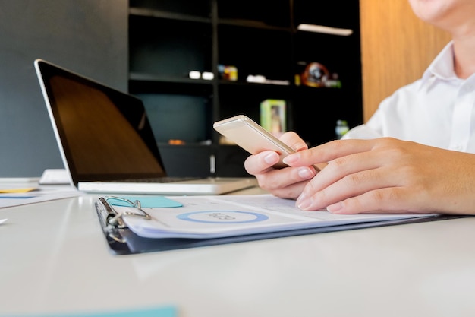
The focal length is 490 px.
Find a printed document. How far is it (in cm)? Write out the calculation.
Location: (237, 217)
Edges: (123, 217), (435, 215)
Size in pixels = sqrt((435 - 123)**2 + (217 - 215)**2) = 312 px
Actual size ~ 24.2 cm
Depth = focal length * actual size / size in pixels = 490 * 24.2 / 312 = 38.0 cm
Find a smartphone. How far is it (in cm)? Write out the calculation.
Location: (252, 137)
Edges: (218, 121), (294, 152)
Size in pixels = sqrt((294 - 218)**2 + (152 - 121)**2) = 82 px
Actual size ~ 8.5 cm
Depth = focal length * actual size / size in pixels = 490 * 8.5 / 82 = 50.8 cm
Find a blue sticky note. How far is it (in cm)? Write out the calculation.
Location: (146, 201)
Edges: (107, 200), (182, 204)
Size in pixels = sqrt((182 - 107)**2 + (204 - 200)**2) = 75 px
Actual size ~ 7.1 cm
Depth = focal length * actual size / size in pixels = 490 * 7.1 / 75 = 46.4 cm
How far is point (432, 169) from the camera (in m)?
0.449
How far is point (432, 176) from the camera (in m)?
0.441
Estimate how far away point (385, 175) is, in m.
0.437
